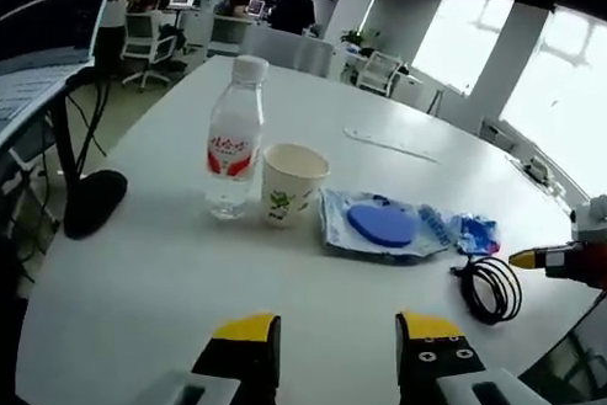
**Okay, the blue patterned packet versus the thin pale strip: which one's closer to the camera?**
the blue patterned packet

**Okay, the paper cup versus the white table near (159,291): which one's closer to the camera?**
the white table

